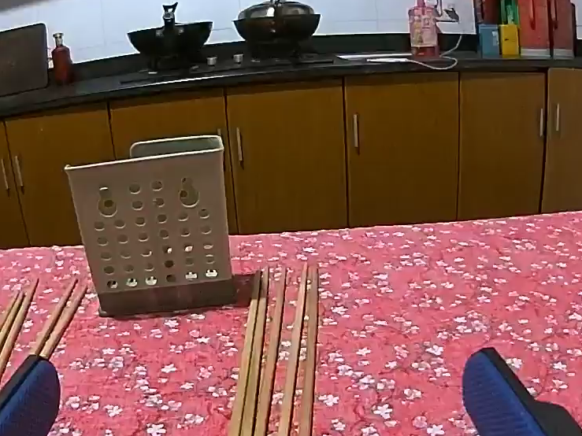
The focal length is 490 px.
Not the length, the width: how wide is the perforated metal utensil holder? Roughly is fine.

13 cm

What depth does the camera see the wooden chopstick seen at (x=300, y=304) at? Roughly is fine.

42 cm

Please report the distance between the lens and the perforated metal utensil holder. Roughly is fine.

40 cm

